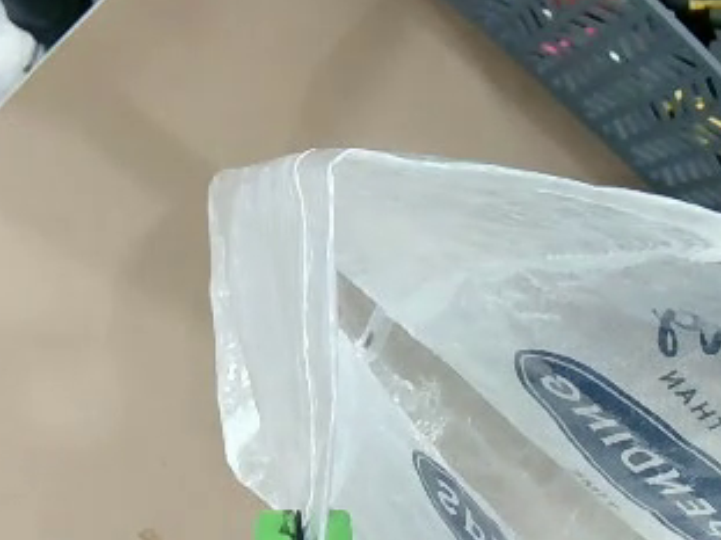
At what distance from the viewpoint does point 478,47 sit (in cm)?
41.0

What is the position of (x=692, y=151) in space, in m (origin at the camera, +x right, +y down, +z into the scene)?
(0.156, -0.057, 0.374)

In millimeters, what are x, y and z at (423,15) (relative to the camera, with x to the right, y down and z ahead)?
(31, -127, 405)

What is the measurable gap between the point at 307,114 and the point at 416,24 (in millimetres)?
72

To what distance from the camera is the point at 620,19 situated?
0.325m

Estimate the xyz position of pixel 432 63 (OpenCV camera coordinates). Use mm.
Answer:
(35, -102, 405)

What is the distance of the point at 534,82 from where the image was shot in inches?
16.35

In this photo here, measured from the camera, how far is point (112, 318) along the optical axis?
373 mm

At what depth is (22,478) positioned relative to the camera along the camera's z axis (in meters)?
0.362

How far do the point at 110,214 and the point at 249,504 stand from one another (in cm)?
15.0

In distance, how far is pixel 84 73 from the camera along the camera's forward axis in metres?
0.373

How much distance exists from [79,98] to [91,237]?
6.6 cm

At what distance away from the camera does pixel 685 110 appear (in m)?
0.348

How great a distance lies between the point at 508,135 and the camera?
41.1cm

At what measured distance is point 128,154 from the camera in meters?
0.376
